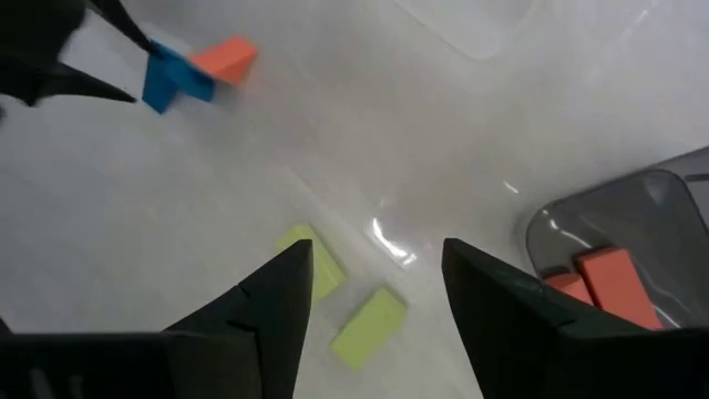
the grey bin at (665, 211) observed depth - 261 millimeters
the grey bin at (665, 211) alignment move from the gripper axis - right: 219 millimeters, then down: 45 millimeters
